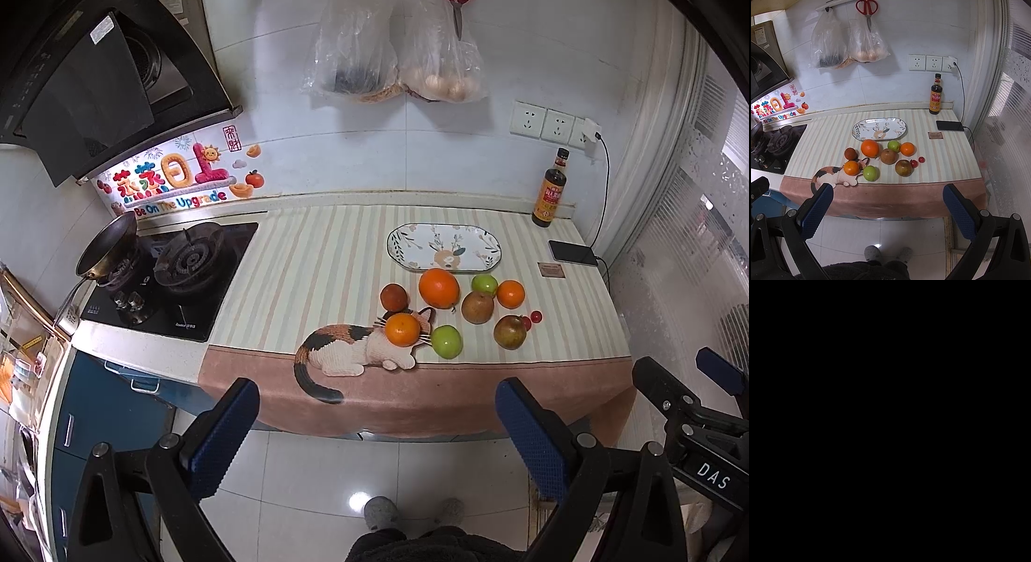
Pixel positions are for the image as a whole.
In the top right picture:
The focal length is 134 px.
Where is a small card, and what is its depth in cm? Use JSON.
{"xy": [935, 135], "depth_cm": 63.5}
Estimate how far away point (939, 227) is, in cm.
98.5
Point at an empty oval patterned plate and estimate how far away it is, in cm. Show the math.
Position in the image: (879, 129)
Edge pixels: (851, 130), (907, 128)
Apparent span = √((907 - 851)² + (130 - 128)²) = 56 px
Real span ≈ 28.7 cm
Distance from the camera = focal length × real span / apparent span = 134 × 28.7 / 56 = 68.7 cm
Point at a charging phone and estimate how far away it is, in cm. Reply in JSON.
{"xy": [949, 125], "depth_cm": 66.1}
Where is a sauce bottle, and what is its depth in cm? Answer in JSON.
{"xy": [935, 96], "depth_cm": 64.9}
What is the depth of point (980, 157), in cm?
61.5
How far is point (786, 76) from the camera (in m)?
0.50
